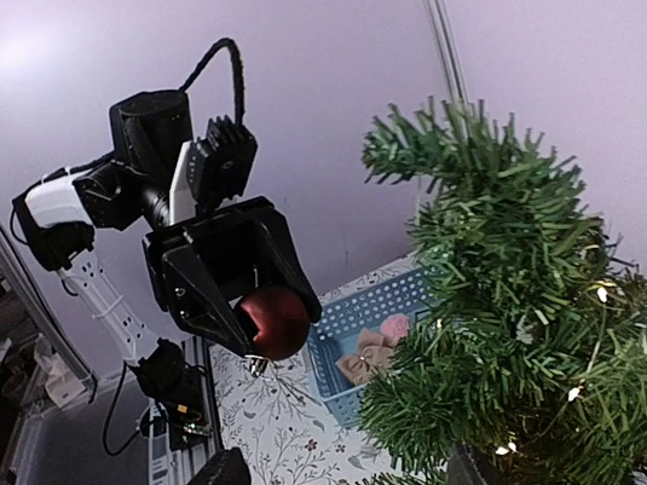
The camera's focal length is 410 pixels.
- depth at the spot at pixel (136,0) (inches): 24.1
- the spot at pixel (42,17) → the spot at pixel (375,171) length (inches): 30.6
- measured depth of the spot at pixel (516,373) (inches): 6.8
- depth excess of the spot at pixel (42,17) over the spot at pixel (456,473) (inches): 19.1
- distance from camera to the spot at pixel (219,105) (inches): 28.9
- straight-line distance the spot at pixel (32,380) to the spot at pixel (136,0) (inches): 40.3
